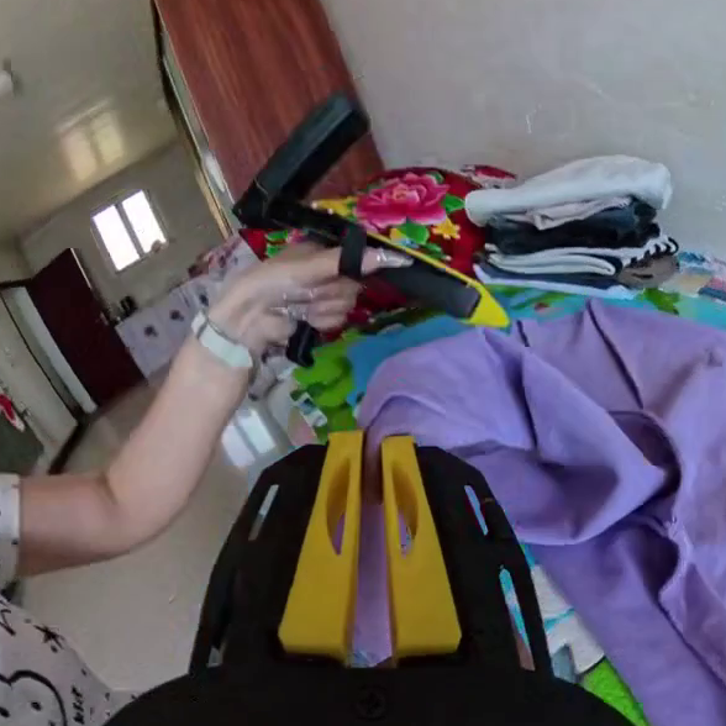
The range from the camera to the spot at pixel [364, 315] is 819mm.
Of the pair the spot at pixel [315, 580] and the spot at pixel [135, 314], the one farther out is the spot at pixel [135, 314].
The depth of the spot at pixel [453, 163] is 1205mm.
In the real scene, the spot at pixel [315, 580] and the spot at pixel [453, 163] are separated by 1441mm, point to point.
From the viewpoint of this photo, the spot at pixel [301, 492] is 86mm away.
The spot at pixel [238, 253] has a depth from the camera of 998mm.
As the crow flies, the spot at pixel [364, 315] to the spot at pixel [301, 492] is 748mm.
